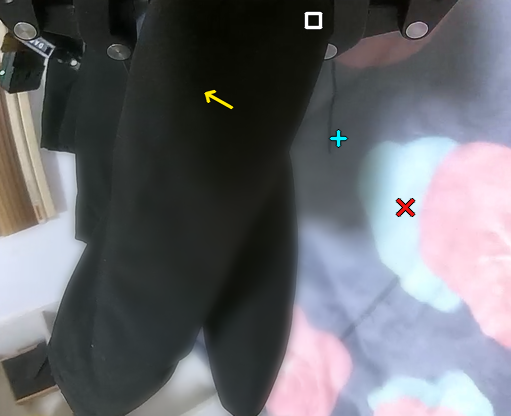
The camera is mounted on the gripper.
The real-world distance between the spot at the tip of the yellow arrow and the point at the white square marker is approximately 3cm.
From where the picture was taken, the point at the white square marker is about 7cm away.
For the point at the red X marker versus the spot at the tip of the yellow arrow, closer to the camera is the spot at the tip of the yellow arrow.
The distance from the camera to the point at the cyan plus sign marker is 32cm.
